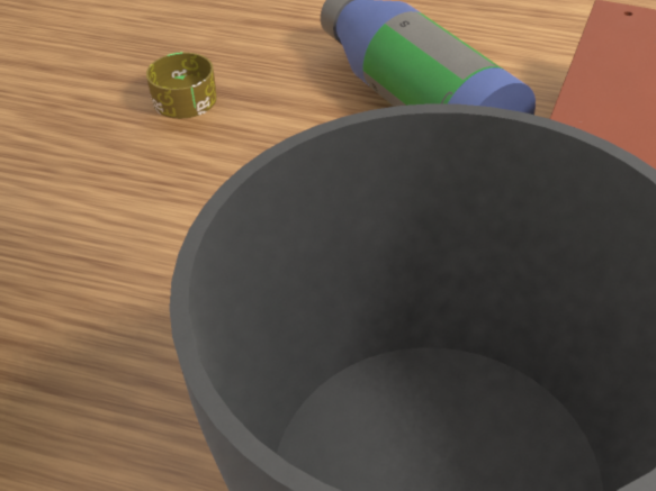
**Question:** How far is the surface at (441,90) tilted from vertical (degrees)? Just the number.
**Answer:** 41

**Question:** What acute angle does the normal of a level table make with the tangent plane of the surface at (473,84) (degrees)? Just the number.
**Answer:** 68

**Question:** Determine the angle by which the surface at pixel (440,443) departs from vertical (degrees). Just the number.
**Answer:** 90

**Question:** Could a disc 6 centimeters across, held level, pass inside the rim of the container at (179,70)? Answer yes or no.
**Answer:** No.

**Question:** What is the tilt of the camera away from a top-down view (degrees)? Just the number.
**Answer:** 45

